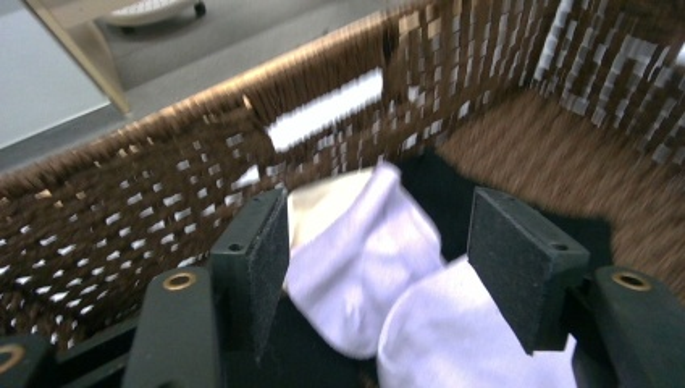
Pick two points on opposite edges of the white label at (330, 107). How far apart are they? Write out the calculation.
True span ≈ 7.4 cm
Edge pixels: (271, 139), (381, 80)
Span in the image = √((381 − 271)² + (139 − 80)²) = 125 px
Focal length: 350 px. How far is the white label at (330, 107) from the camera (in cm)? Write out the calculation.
Distance = focal length × true span / span in the image = 350 × 7.4 / 125 = 20.7 cm
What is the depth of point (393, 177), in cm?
18.1
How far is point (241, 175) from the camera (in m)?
0.199
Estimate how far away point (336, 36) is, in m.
0.179
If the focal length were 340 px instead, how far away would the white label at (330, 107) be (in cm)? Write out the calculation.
Distance = focal length × true span / span in the image = 340 × 7.4 / 125 = 20.1 cm
